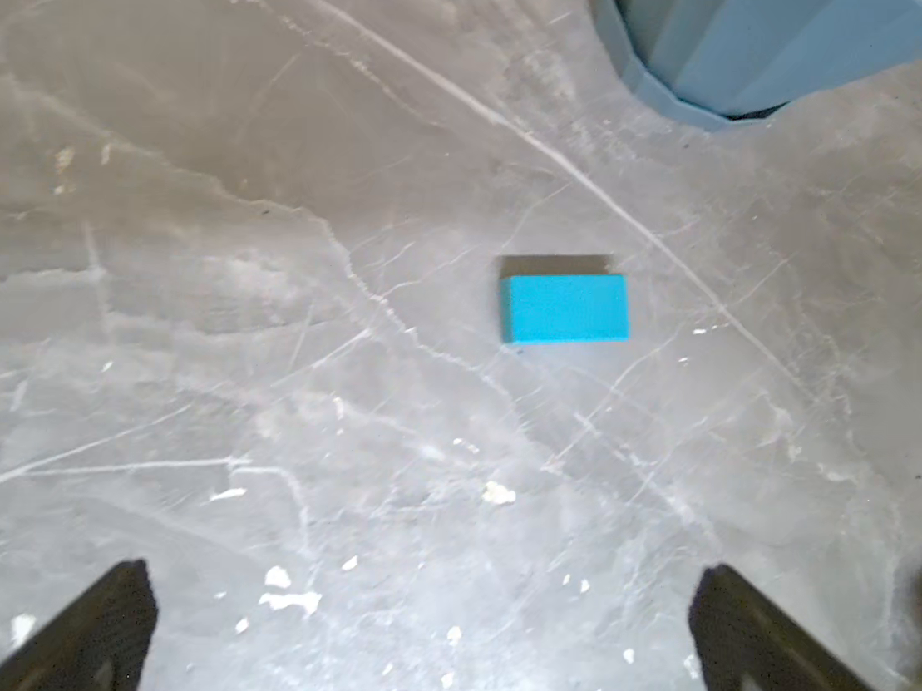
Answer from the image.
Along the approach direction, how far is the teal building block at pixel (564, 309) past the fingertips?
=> 16.5 centimeters
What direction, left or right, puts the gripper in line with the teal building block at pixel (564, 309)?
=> right
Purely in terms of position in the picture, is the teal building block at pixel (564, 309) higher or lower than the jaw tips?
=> higher
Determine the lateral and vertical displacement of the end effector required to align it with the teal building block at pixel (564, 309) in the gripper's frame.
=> right 7.1 centimeters; down 4.2 centimeters
